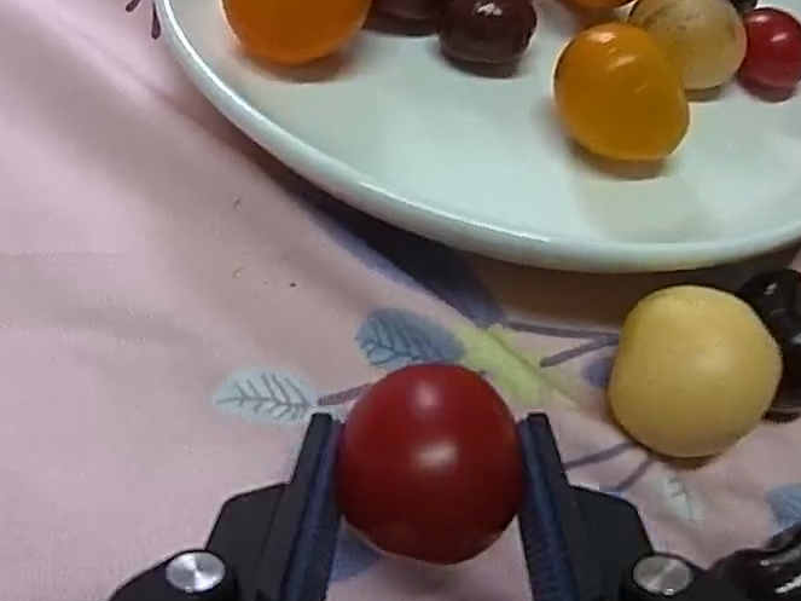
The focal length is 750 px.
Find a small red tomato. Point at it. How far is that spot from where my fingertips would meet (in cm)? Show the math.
Where the fingertips would meet: at (424, 438), depth ≈ 13.1 cm
Small red tomato: at (428, 450), depth ≈ 10.5 cm
Ahead = object depth − fingertip depth = 10.5 − 13.1 = -2.6 cm
Right of the fingertips ≈ 0.1 cm
Down from the fingertips ≈ -0.5 cm
Distance = √(ahead² + right² + down²) = √((-2.6)² + 0.1² + (-0.5)²) = 2.6 cm
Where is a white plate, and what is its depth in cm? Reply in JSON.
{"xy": [456, 155], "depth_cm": 21.3}
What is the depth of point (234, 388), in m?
0.163
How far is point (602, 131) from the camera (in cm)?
20.4
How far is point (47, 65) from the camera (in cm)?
22.1
